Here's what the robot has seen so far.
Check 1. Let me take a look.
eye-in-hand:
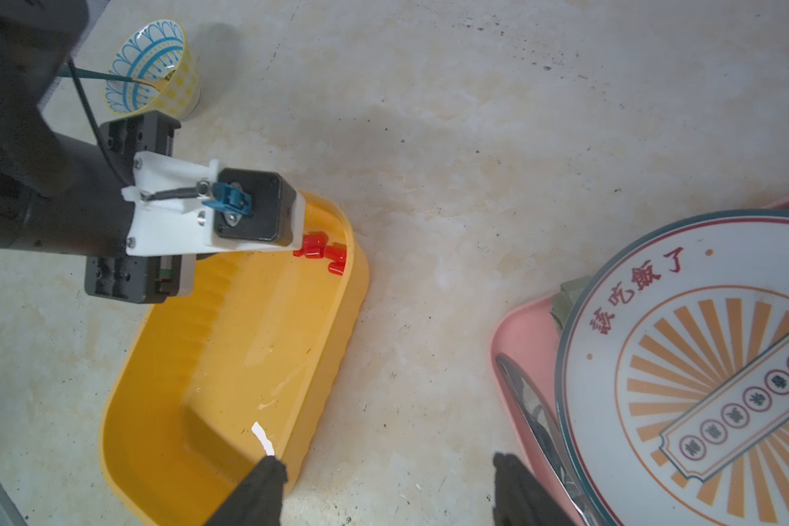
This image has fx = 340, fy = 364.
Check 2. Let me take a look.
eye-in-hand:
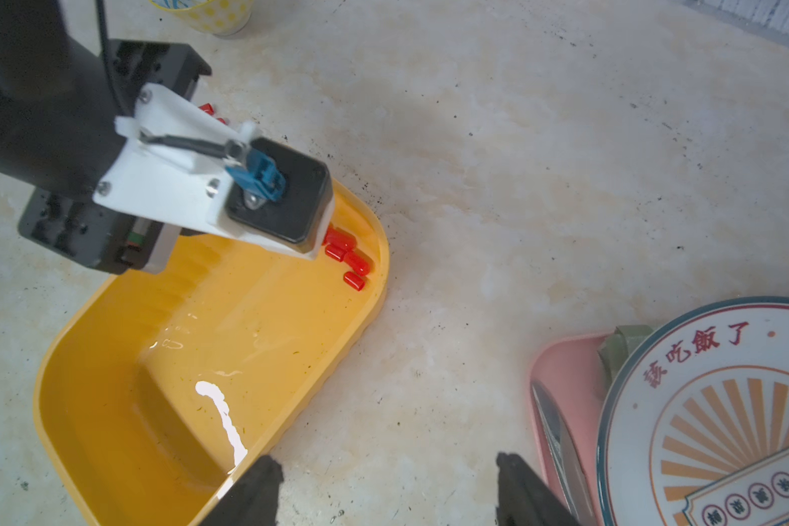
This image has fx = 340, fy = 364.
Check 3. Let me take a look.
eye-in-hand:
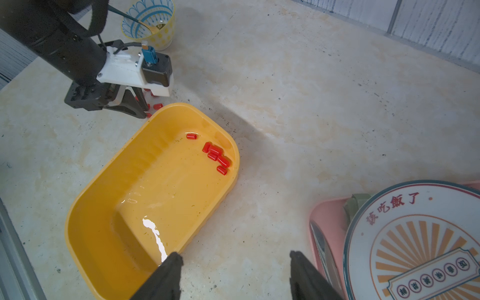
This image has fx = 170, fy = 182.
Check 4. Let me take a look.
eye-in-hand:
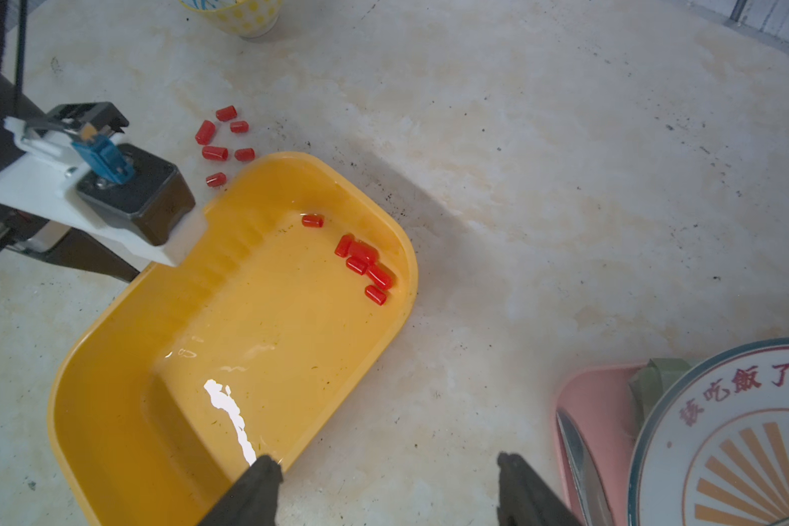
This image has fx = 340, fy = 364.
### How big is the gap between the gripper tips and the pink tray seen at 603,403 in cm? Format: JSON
{"result_cm": 19.7}

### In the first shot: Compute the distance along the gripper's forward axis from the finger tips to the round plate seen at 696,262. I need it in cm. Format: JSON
{"result_cm": 12.4}

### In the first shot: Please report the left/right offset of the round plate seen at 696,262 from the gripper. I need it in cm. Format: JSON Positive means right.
{"right_cm": 18.5}

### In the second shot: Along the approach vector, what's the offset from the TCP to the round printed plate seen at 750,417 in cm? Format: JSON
{"result_cm": 8.4}

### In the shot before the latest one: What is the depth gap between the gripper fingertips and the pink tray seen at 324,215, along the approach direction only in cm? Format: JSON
{"result_cm": 11.8}

